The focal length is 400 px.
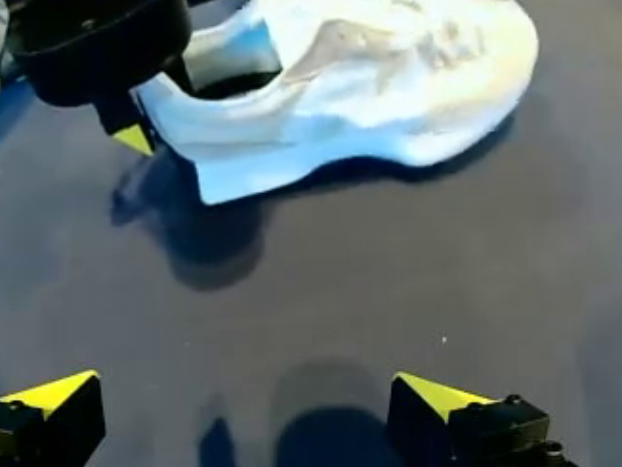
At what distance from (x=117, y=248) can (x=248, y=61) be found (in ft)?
0.564

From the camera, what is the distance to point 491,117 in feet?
0.875

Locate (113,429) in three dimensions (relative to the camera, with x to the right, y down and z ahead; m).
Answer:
(-0.130, 0.136, 0.226)

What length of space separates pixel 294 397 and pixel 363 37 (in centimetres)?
21.9

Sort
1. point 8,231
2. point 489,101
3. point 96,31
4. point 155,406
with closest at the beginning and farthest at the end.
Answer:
point 96,31 < point 155,406 < point 489,101 < point 8,231

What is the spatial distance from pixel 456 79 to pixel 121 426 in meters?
0.333

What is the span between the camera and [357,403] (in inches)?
9.12

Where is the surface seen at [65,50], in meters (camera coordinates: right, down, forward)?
(-0.077, -0.061, 0.103)

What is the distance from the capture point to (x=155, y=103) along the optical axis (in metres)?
0.213

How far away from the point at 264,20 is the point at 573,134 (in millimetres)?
281

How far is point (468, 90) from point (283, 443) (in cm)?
26.3

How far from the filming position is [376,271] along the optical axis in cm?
26.4

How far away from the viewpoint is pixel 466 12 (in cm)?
25.2

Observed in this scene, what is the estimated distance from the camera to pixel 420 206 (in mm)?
280

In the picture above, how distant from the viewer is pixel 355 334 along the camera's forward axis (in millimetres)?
249

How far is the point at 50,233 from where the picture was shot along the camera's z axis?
28.7cm

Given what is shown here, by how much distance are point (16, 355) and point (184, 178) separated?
0.664ft

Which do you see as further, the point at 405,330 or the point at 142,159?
the point at 142,159

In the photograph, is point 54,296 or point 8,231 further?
point 8,231

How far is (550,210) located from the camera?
0.899ft

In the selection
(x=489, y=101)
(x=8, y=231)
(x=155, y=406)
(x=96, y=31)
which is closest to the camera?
(x=96, y=31)

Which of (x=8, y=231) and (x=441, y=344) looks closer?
(x=441, y=344)

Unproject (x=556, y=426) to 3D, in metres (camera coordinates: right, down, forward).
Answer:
(0.174, 0.128, 0.215)
